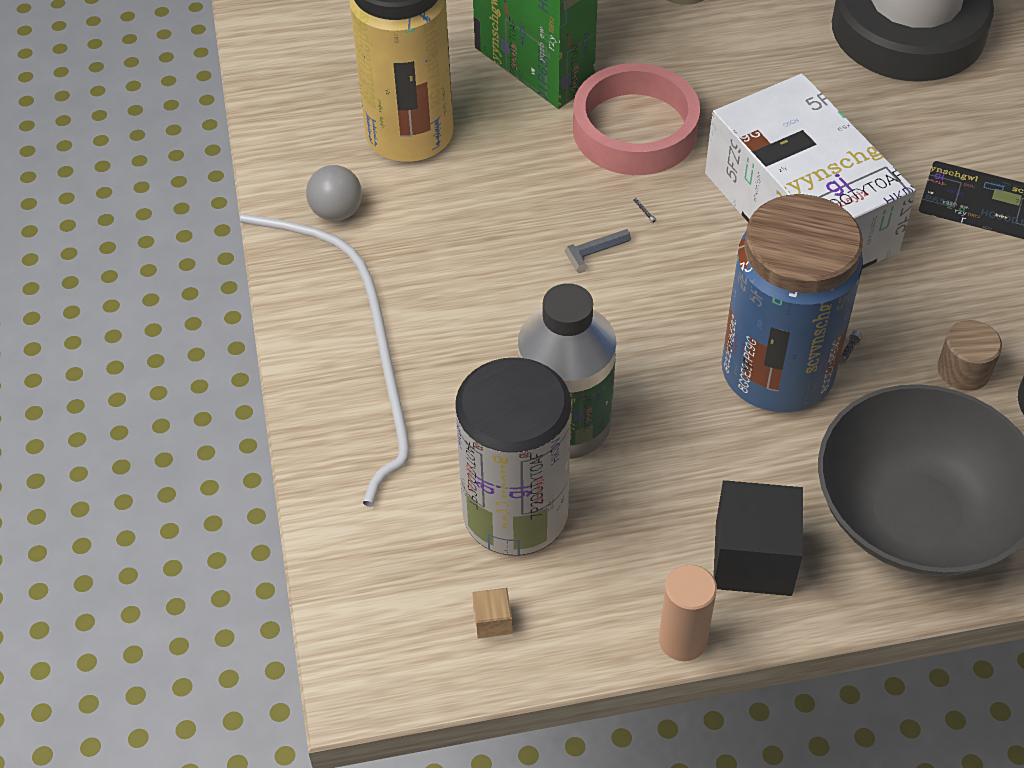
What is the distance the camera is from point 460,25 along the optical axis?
1.29 metres

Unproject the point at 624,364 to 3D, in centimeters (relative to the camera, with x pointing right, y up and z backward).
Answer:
(7.5, 1.3, -108.7)

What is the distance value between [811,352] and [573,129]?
0.30 metres

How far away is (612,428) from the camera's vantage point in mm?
1057

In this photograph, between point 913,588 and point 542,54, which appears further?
point 542,54

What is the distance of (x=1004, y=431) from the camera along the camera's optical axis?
1.00 meters

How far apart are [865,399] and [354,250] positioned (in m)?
0.37

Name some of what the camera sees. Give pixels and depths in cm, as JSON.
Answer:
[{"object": "cube", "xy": [492, 612], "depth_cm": 95.4}, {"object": "bottle", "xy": [576, 359], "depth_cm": 97.1}]

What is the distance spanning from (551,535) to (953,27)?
20.94 inches

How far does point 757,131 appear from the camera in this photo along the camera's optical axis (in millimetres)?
1125

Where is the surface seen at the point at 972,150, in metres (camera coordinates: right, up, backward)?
(0.340, 0.173, -1.201)

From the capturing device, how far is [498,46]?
1.24 meters

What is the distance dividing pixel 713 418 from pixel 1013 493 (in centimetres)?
19.3

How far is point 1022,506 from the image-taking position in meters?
0.98

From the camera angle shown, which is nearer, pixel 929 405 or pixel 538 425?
pixel 538 425

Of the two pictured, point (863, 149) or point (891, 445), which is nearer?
point (891, 445)

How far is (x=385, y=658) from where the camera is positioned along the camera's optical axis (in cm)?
96.1

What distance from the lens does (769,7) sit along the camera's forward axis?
1.30m
